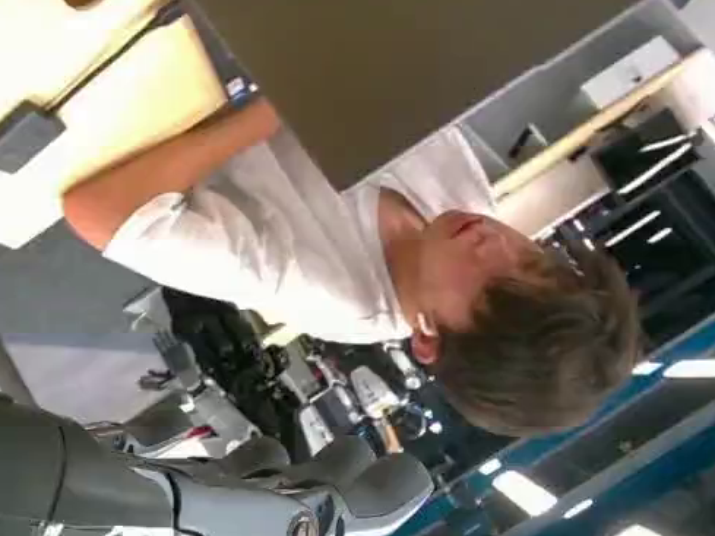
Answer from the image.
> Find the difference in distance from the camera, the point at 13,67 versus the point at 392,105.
From the viewpoint, the point at 13,67 is farther than the point at 392,105 by approximately 84 millimetres.
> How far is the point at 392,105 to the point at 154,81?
Taking depth into account, the point at 392,105 and the point at 154,81 are 296 millimetres apart.
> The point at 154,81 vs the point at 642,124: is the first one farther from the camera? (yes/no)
No.
